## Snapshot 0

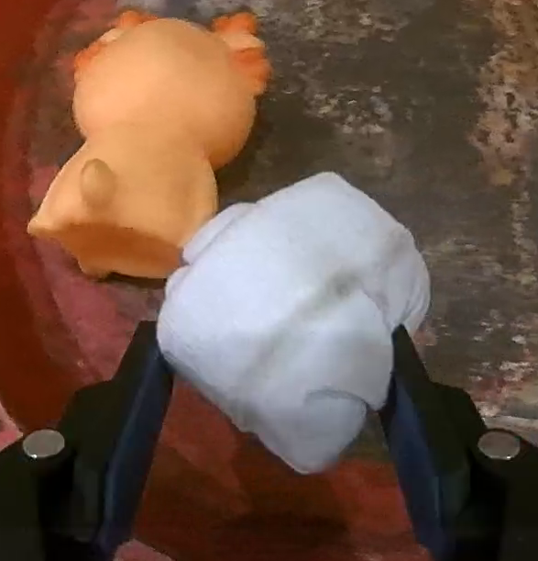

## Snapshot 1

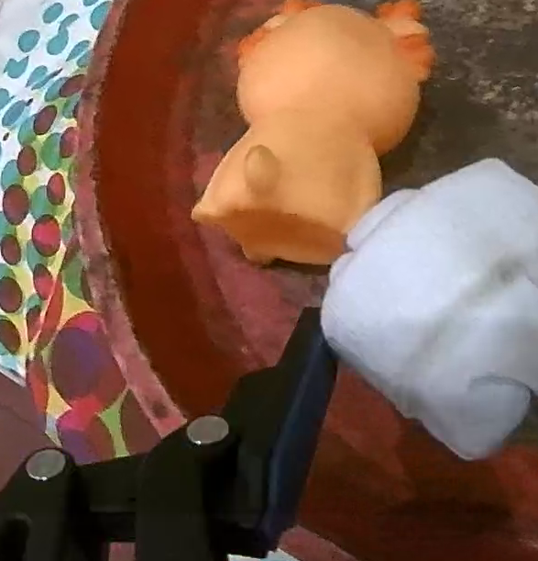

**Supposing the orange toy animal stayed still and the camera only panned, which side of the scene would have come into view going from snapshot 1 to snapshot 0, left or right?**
right

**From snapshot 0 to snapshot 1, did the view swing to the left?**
yes

